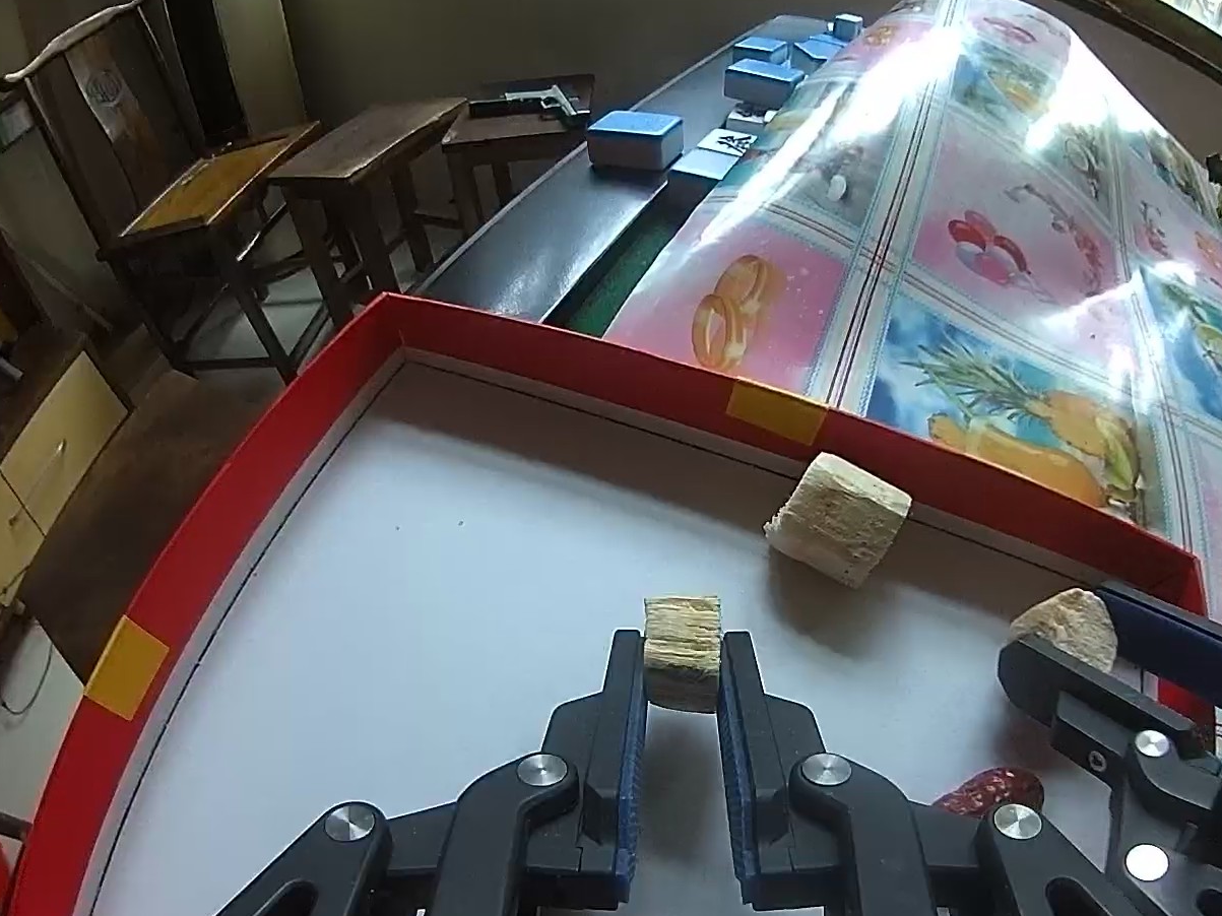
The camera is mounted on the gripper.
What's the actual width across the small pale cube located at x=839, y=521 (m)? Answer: I'd say 0.025 m.
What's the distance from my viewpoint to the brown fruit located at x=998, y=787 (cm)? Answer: Estimated at 11.1 cm.
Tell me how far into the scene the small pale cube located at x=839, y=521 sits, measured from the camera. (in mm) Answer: 139 mm.
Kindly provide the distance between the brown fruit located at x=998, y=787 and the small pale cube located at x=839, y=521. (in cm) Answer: Roughly 7.1 cm.
